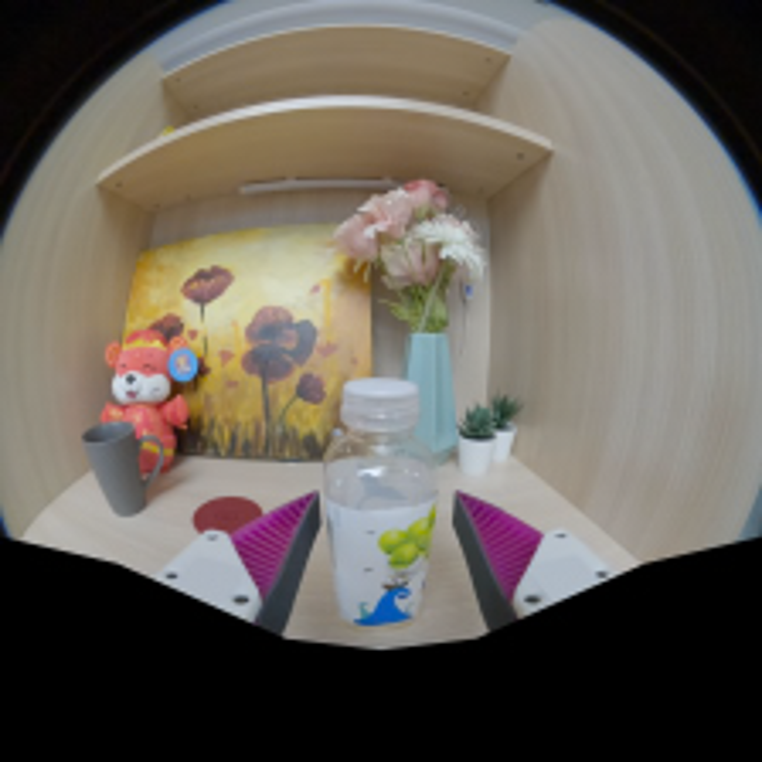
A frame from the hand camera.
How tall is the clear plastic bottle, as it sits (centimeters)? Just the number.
18
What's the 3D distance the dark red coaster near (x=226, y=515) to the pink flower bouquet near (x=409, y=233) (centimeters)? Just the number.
42
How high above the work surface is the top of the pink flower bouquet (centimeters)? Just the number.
40
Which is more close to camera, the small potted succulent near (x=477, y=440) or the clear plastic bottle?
clear plastic bottle
